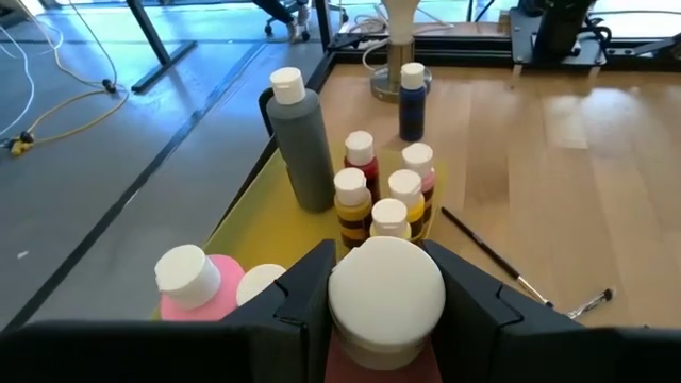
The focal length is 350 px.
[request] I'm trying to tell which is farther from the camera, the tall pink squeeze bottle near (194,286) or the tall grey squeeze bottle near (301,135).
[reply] The tall grey squeeze bottle.
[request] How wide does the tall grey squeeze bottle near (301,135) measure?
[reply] 4.6 centimetres.
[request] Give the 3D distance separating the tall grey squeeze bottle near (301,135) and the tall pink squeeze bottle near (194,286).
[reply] 18.0 centimetres.
